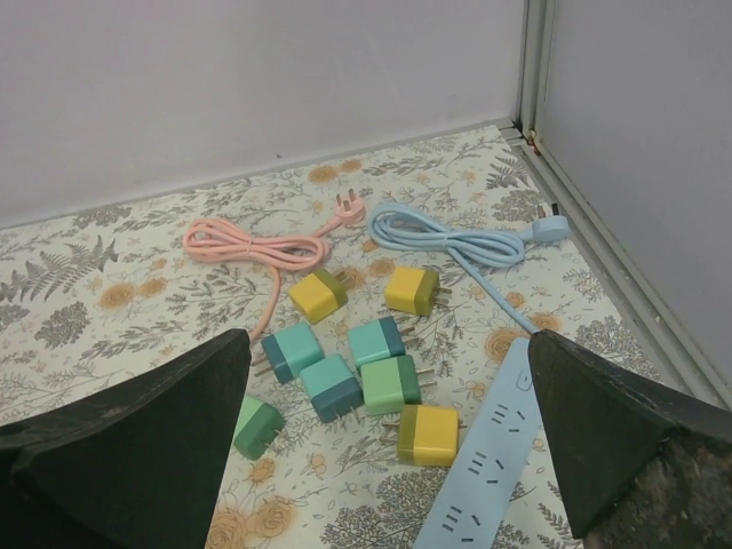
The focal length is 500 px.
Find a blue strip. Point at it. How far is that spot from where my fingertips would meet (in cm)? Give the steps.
Where the fingertips would meet: at (388, 341), depth ≈ 14.9 cm
Blue strip: at (487, 454), depth ≈ 35.3 cm
Forward = object depth - fingertip depth = 35.3 - 14.9 = 20.4 cm
Right of the fingertips ≈ 7.0 cm
Down from the fingertips ≈ 10.6 cm
Distance = √(forward² + right² + down²) = √(20.4² + 7.0² + 10.6²) = 24.0 cm
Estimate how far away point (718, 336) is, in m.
0.43
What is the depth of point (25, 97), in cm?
57.1
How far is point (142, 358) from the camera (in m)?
0.49
